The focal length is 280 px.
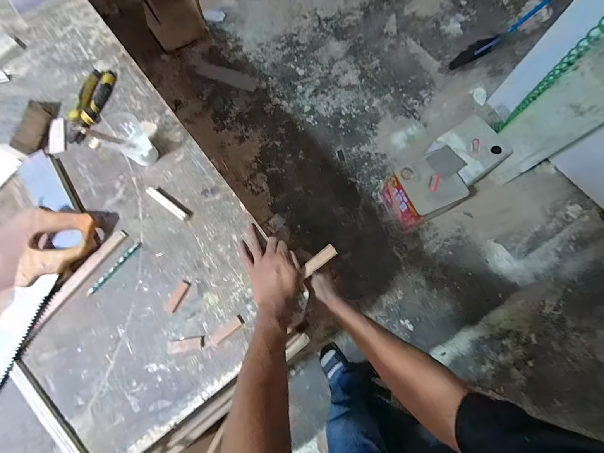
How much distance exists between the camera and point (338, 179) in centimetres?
142.9

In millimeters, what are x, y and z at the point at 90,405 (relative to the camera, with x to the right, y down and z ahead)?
(-346, 294, 452)

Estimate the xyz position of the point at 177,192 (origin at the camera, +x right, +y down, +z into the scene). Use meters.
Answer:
(-0.251, -0.069, 0.555)

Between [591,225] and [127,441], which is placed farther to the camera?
[591,225]

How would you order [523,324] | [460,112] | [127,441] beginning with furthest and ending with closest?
[460,112] → [523,324] → [127,441]

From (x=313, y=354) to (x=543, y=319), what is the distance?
1.004m

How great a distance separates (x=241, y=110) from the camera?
1553 mm

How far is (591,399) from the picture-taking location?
1094mm

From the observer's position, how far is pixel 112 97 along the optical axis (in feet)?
2.002

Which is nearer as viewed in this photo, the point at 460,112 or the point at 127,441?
the point at 127,441

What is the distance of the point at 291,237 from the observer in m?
1.344

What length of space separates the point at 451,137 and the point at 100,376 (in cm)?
138.5

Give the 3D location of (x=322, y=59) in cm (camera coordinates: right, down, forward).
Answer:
(12.1, -99.3, 163.9)

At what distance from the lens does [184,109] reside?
60.67 inches

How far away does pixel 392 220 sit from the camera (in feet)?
4.430

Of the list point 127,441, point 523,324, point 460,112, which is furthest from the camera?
point 460,112

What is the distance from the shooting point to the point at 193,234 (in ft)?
1.722

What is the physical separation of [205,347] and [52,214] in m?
0.362

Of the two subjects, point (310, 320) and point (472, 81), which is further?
point (472, 81)

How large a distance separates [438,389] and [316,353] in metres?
0.895

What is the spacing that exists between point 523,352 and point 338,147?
4.092 feet

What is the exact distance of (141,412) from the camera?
0.449 meters

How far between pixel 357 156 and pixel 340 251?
51.5 cm
